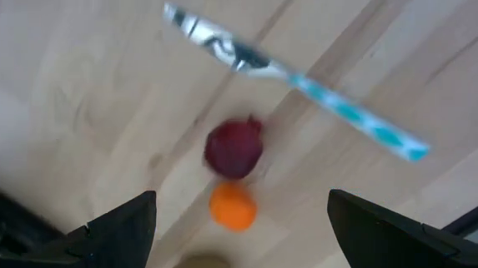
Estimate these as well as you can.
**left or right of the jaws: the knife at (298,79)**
right

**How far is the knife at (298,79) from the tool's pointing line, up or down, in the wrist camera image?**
up 1.5 inches

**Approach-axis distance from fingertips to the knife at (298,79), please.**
4.9 inches

